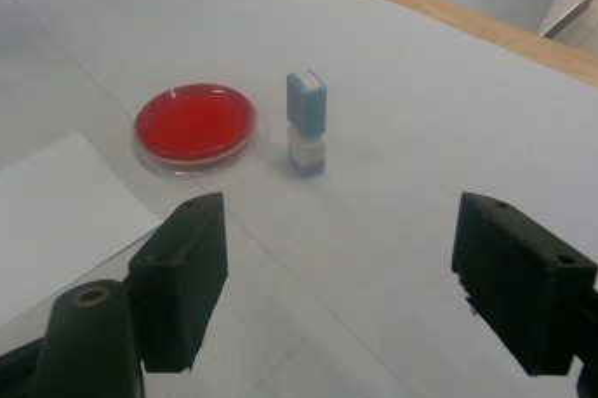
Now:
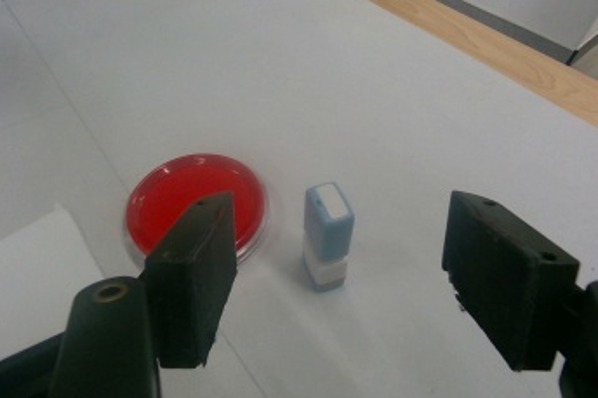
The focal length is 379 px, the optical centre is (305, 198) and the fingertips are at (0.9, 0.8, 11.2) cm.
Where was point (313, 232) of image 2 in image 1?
[296, 108]
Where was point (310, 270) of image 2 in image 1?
[295, 159]
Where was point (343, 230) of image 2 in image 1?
[318, 102]
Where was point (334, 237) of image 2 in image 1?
[312, 111]
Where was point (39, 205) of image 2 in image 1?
[56, 131]
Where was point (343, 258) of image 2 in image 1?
[320, 136]
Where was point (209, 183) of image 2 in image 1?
[205, 104]
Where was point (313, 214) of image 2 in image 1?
[294, 89]
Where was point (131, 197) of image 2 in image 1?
[138, 118]
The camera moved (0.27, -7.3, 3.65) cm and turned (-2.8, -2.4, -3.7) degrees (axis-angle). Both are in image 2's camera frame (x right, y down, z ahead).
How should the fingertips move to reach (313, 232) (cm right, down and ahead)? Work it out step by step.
Same point in image 1: (296, 108)
Lens distortion: small
Corrected for the turn = (296, 108) rotated by (2.8, 2.4, 3.7) degrees = (318, 88)
Shift in y = 88 − 232 = -144 px
Pixels from centre = 88 − 198 = -110 px
Depth = (focal length × move down − pixels from centre × move ahead) / shift = (379 × (-7.3) − (-110) × 3.65) / (-144) = (-2766.7 − (-401.5)) / (-144) = -2365.2 / (-144) = 16.4 cm
Right of the camera = (x − centre x) × depth / focal length = (313 − 305) × 16.4 / 379 = 0.3 cm
Down from the camera = (y − centre y) × depth / focal length = (232 − 198) × 16.4 / 379 = 1.5 cm
Offset = (right, down, depth) − fingertips = (0.3, 1.5, 16.4) − (0.9, 0.8, 11.2) = (-0.6, 0.7, 5.2) cm
Between the fingers? no
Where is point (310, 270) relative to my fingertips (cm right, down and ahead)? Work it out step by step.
Same point in image 1: (295, 159)
Lens distortion: small
Corrected for the turn = (295, 159) rotated by (2.8, 2.4, 3.7) degrees = (314, 140)
Shift in y = 140 − 270 = -130 px
Pixels from centre = 140 − 198 = -58 px
Depth = (focal length × move down − pixels from centre × move ahead) / shift = (379 × (-7.3) − (-58) × 3.65) / (-130) = (-2766.7 − (-211.7)) / (-130) = -2555 / (-130) = 19.7 cm
Right of the camera = (x − centre x) × depth / focal length = (310 − 305) × 19.7 / 379 = 0.3 cm
Down from the camera = (y − centre y) × depth / focal length = (270 − 198) × 19.7 / 379 = 3.7 cm
Offset = (right, down, depth) − fingertips = (0.3, 3.7, 19.7) − (0.9, 0.8, 11.2) = (-0.6, 2.9, 8.5) cm
Between the fingers? no
